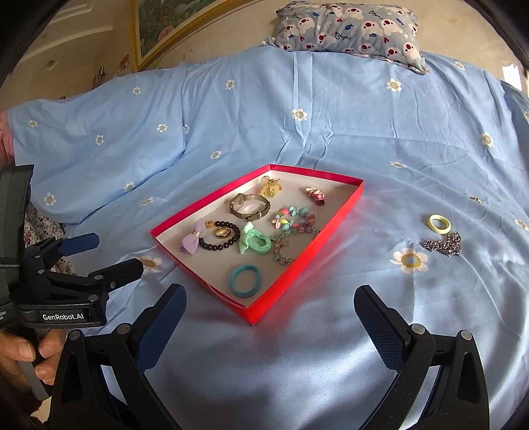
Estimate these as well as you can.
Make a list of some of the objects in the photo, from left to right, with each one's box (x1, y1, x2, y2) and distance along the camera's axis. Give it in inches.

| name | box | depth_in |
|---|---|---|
| purple bow hair tie | [182, 218, 206, 255] | 9.8 |
| black bead bracelet | [199, 221, 240, 250] | 10.1 |
| wristwatch | [229, 194, 270, 221] | 13.0 |
| blue hair tie | [229, 264, 262, 298] | 7.6 |
| yellow hair claw clip | [259, 176, 282, 199] | 13.9 |
| colorful bead bracelet | [270, 226, 320, 265] | 9.9 |
| colorful bead bracelet | [271, 206, 315, 231] | 11.0 |

